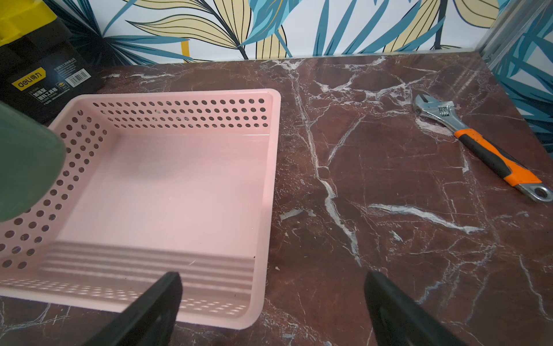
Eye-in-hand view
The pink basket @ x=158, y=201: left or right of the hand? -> That's left.
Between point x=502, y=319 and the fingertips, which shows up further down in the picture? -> Point x=502, y=319 is further down in the picture.
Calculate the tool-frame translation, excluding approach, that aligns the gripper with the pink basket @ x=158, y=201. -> Shift 177 mm to the left and 86 mm down.
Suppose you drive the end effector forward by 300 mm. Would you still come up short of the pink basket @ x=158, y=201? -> No.
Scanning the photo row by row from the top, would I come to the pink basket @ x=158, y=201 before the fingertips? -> Yes.
